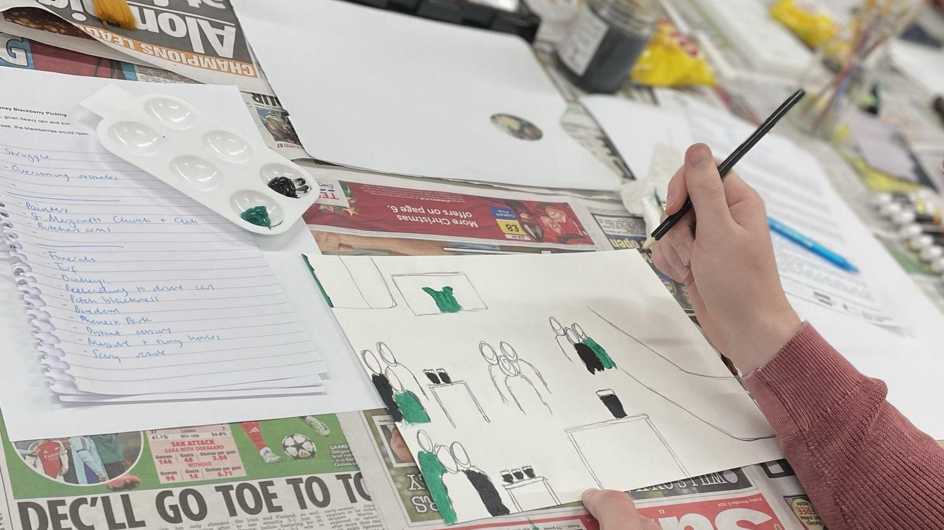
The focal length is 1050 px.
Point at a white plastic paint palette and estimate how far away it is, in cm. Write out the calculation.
Pixel: (204, 159)
Edge pixels: (85, 100), (306, 209)
Span in pixels = √((306 − 85)² + (209 − 100)²) = 246 px
Real span ≈ 17.0 cm
Distance from the camera = focal length × real span / span in pixels = 1050 × 17.0 / 246 = 72.6 cm
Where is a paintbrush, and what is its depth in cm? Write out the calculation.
Pixel: (728, 164)
Edge pixels: (643, 247), (801, 90)
Span in pixels = √((801 − 643)² + (247 − 90)²) = 223 px
Real span ≈ 16.3 cm
Distance from the camera = focal length × real span / span in pixels = 1050 × 16.3 / 223 = 76.7 cm
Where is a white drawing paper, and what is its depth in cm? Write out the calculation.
Pixel: (549, 380)
Edge pixels: (342, 327), (769, 425)
Span in pixels = √((769 − 342)² + (425 − 327)²) = 438 px
Real span ≈ 29.3 cm
Distance from the camera = focal length × real span / span in pixels = 1050 × 29.3 / 438 = 70.2 cm
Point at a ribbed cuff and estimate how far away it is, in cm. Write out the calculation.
Pixel: (801, 382)
Edge pixels: (764, 412), (838, 352)
Span in pixels = √((838 − 764)² + (412 − 352)²) = 95 px
Real span ≈ 6.7 cm
Distance from the camera = focal length × real span / span in pixels = 1050 × 6.7 / 95 = 74.1 cm
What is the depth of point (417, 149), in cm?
85.4
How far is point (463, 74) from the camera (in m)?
0.979
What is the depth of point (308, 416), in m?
0.629
